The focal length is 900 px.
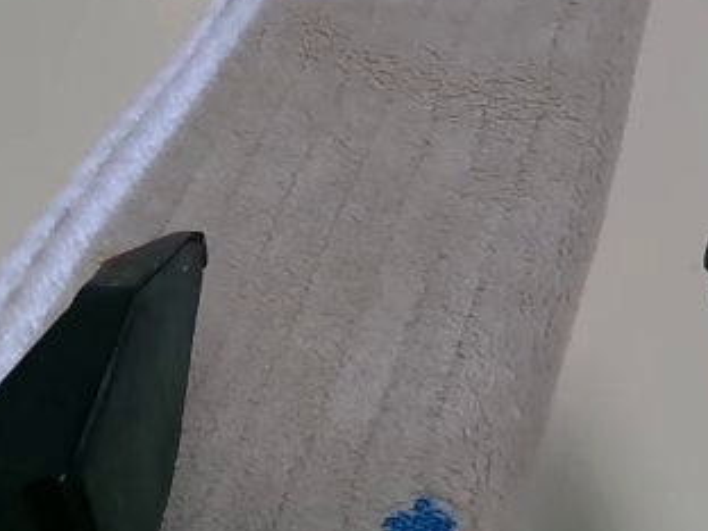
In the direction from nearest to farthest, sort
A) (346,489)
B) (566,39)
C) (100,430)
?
(100,430) → (346,489) → (566,39)

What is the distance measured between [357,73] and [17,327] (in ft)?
0.338

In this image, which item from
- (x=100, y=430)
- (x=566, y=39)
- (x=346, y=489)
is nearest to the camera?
(x=100, y=430)

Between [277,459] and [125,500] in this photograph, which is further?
[277,459]

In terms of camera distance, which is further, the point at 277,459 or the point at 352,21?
the point at 352,21

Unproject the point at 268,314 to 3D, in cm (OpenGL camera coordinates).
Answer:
(-1.8, -1.0, -19.0)

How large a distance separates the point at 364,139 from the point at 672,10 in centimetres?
10.0

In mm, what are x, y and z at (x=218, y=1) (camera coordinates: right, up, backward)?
(-40, 78, -257)

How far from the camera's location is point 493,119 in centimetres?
21.7

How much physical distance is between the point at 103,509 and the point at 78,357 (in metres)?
0.015

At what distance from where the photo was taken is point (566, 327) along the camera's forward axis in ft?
0.624

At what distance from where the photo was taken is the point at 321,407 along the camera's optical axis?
177mm

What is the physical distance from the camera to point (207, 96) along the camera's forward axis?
23.4 cm

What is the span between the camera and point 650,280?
0.645ft

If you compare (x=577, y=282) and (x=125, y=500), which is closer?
(x=125, y=500)

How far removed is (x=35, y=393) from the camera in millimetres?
85

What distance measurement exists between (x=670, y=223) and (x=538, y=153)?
3.4 cm

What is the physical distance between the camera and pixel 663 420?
17.9cm

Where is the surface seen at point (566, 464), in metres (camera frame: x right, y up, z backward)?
(0.041, -0.038, -0.176)

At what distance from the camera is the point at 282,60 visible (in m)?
0.238

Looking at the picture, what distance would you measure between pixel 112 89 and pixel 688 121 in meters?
0.152

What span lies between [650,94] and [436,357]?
0.320ft

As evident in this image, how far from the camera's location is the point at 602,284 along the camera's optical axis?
19.6 centimetres
